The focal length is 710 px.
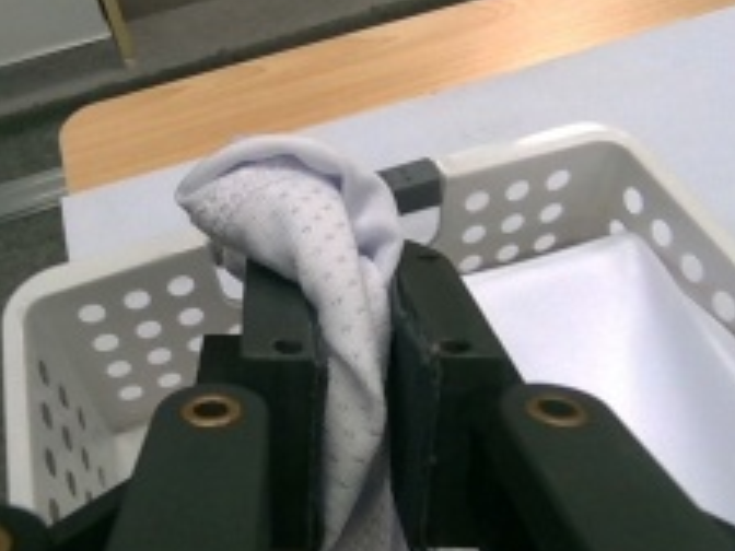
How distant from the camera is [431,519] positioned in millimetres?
83

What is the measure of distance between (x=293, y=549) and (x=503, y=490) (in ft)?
0.08

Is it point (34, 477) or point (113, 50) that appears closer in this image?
point (34, 477)

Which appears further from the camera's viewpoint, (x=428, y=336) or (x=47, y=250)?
(x=47, y=250)

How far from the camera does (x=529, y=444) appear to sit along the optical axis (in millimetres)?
69

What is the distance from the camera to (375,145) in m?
0.36

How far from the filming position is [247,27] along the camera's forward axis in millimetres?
1455

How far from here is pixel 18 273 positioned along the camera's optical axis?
107.4cm

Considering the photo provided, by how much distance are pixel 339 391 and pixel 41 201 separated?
1216 mm

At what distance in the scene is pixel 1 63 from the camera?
50.10 inches

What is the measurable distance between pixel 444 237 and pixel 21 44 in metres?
1.29

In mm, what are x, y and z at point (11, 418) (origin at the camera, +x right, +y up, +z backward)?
(-96, -39, -183)

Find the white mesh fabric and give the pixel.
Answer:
(296, 214)

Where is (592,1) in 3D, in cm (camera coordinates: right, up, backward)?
(14.1, 17.5, -47.1)

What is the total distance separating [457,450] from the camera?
0.267 feet

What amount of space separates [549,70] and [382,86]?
0.09 m

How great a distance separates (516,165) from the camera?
0.799 feet

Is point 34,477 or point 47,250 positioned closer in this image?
point 34,477
